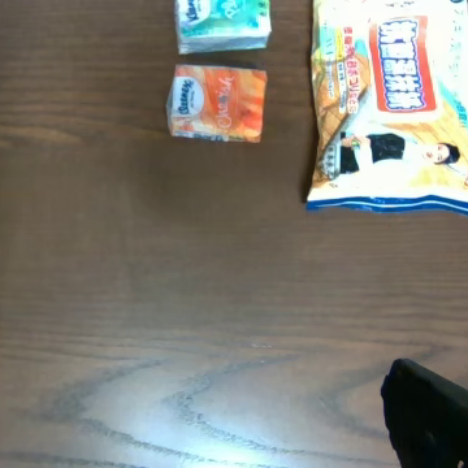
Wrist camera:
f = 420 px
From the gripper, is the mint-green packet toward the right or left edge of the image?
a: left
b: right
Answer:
b
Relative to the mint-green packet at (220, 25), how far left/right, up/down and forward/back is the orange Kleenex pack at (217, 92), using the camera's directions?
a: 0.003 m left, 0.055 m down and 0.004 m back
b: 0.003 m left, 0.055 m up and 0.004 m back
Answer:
a
